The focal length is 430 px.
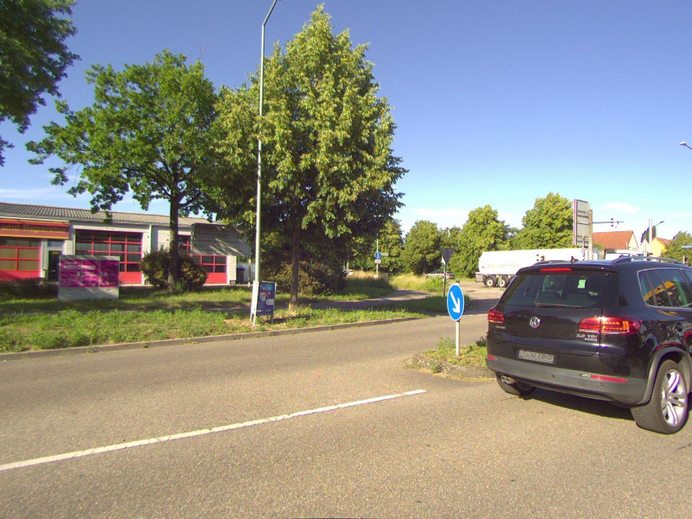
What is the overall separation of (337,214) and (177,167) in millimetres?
9476

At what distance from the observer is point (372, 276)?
114 feet

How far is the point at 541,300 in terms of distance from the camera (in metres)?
4.45

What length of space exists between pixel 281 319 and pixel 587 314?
919 centimetres

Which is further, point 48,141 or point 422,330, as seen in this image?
point 48,141

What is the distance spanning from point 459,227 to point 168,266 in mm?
67961

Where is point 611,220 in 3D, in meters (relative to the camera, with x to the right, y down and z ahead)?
(22.58, -3.16, 36.80)

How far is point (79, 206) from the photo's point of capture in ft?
109

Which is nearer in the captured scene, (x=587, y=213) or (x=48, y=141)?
(x=48, y=141)

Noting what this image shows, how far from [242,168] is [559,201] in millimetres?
58750

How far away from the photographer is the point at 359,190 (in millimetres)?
12234

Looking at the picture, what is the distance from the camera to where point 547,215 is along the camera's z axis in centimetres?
6107

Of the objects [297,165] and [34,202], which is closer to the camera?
[297,165]

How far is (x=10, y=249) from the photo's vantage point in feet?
82.0

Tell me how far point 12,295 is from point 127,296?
4256 mm

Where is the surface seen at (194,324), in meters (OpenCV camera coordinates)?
(-3.75, 1.53, 10.42)

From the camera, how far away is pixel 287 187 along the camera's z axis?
1261 centimetres

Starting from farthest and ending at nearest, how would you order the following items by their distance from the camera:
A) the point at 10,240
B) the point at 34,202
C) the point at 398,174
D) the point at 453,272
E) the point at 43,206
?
1. the point at 453,272
2. the point at 34,202
3. the point at 43,206
4. the point at 10,240
5. the point at 398,174

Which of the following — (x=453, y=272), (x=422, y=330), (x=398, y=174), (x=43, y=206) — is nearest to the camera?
(x=422, y=330)

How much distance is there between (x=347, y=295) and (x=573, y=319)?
18.5 m

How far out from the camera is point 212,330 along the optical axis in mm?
10169

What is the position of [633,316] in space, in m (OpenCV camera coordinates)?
(2.63, 0.50, 3.96)

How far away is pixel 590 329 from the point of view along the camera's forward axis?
4.13 m
